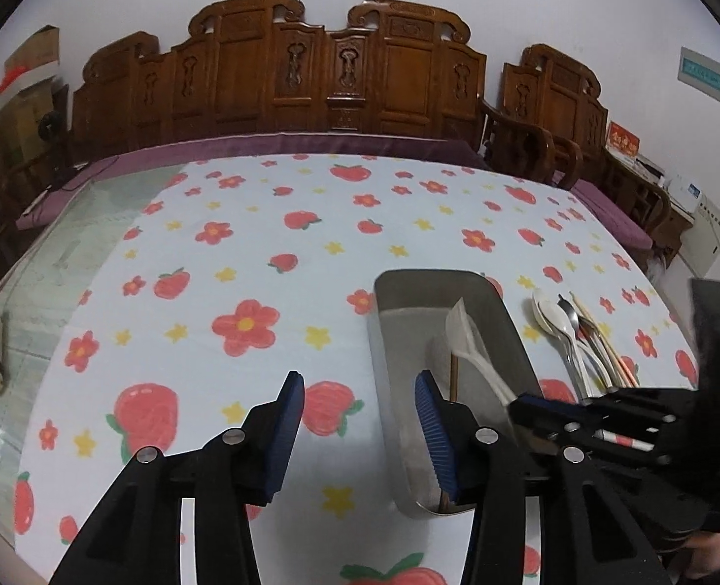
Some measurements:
Question: Compare the tray seen at (x=506, y=322) with the spot at (x=397, y=215): which one is closer to the camera?
Answer: Looks like the tray seen at (x=506, y=322).

Question: How far off is the spot at (x=473, y=53) from whoever took this picture? No need to be exact.
Answer: Maybe 95 cm.

Question: Checking: how far is the spot at (x=469, y=401) from my camera right now? No need to be exact.
Answer: Depth: 24 cm.

Question: Between the spot at (x=437, y=144) and the spot at (x=175, y=323), which is nearer the lens?
Answer: The spot at (x=175, y=323) is closest.

Question: How far away from the viewer does the spot at (x=145, y=138) sit? No need to be exact.
Answer: Close to 103 cm.

Question: Let me know whether the spot at (x=572, y=120) is farther from the camera than 85 cm. True or false?
Answer: True.

Question: Now find how far the tray seen at (x=506, y=322) is from the spot at (x=175, y=323). No need to be exact.
Answer: approx 33 cm

